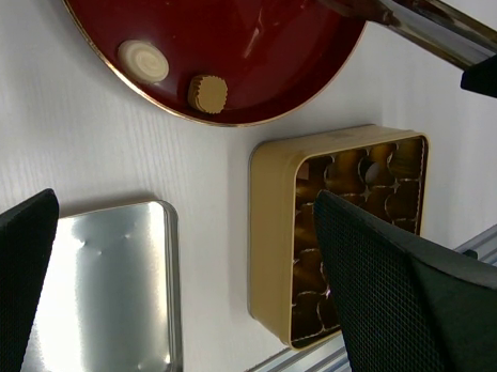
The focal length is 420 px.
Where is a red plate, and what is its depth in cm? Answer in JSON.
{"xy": [193, 17], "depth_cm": 31.7}
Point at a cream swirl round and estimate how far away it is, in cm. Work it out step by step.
Position in the image: (143, 60)
Edge pixels: (122, 43), (163, 79)
Span in the image = √((163 - 122)² + (79 - 43)²) = 55 px
Physical span ≈ 3.8 cm
Distance = focal length × physical span / span in the image = 420 × 3.8 / 55 = 29.0 cm
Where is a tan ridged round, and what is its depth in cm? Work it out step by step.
Position in the image: (208, 94)
Edge pixels: (187, 94), (227, 94)
Span in the image = 227 - 187 = 40 px
Physical span ≈ 3.0 cm
Distance = focal length × physical span / span in the image = 420 × 3.0 / 40 = 31.5 cm
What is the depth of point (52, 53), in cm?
27.4
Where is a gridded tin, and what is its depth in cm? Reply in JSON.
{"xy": [270, 210], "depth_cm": 35.6}
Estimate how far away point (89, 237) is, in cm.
30.6
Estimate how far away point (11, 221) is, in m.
0.112
